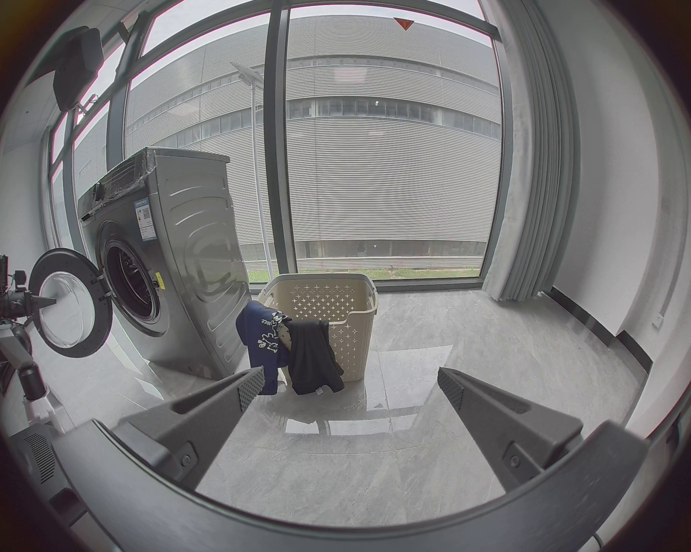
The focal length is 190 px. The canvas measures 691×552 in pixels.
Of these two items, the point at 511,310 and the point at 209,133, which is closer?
the point at 209,133

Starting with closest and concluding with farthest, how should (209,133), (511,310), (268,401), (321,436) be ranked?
(321,436), (268,401), (209,133), (511,310)

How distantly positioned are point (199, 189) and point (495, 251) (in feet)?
5.21

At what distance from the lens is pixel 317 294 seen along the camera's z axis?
0.76 metres

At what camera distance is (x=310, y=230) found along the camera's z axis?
3.788 feet

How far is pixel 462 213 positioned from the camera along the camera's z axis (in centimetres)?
112.2

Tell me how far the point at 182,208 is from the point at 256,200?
67.2 cm

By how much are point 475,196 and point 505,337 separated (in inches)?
36.45

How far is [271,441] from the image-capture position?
445mm

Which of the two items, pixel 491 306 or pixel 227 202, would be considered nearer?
pixel 227 202

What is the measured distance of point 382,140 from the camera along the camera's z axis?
3.026 ft

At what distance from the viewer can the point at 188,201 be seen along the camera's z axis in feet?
1.43

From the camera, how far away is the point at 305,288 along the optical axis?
0.74 meters

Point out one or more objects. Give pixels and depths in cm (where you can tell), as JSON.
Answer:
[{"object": "grey washing machine", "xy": [173, 244]}, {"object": "black garment", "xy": [309, 355], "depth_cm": 51.5}, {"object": "grey curtain", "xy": [533, 164]}, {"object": "blue garment", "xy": [260, 337], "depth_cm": 48.7}, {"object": "beige laundry basket", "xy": [338, 306], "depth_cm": 77.9}]

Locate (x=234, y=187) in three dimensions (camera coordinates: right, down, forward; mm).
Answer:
(-695, -545, 989)

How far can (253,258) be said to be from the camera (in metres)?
1.21

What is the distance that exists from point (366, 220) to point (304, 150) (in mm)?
562

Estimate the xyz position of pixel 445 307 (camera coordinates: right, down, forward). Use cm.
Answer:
(62.7, 20.3, 108.9)
